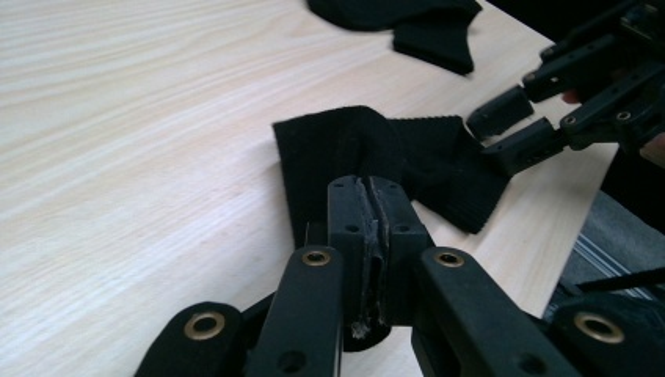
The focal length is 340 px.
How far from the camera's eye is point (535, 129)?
0.190 metres

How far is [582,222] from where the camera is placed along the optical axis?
22.1 centimetres

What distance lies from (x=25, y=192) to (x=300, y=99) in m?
0.149

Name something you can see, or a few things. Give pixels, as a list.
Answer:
- black sock (345,148)

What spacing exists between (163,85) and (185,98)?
0.016 metres

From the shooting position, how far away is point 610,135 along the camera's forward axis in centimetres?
17.0

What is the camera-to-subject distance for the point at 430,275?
2.58 inches

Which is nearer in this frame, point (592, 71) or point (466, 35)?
point (592, 71)

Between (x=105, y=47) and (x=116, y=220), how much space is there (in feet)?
0.418

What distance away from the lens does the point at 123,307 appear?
125 millimetres

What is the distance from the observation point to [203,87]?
8.18 inches

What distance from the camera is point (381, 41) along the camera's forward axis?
30.3cm

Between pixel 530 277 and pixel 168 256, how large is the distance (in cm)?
18.0

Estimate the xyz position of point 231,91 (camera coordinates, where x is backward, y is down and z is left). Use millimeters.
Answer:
(-212, -60, 62)

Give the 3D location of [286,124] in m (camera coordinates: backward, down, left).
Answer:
(-0.181, -0.034, 0.024)

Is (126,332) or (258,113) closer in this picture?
(126,332)

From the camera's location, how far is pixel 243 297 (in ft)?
0.452
